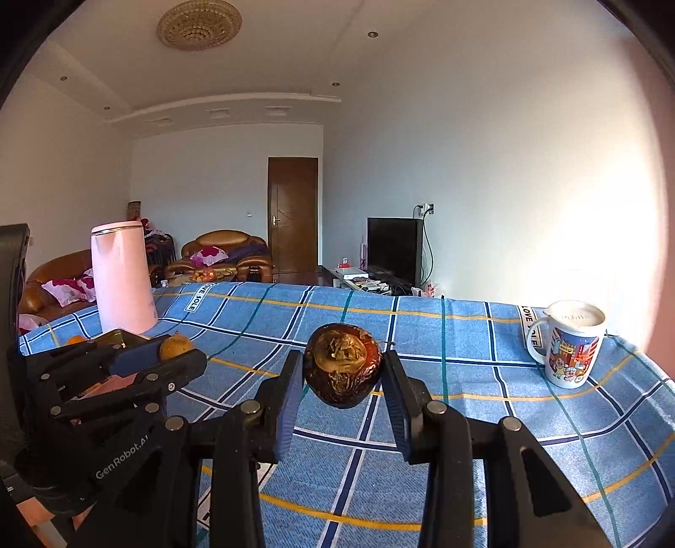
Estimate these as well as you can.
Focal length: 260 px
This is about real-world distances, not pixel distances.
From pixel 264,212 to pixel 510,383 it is 4.38 metres.
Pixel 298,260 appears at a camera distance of 4.55 metres.
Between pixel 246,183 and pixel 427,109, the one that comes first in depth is pixel 427,109.
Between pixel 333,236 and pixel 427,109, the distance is 2.59 metres.
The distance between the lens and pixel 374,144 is 2.32 metres.
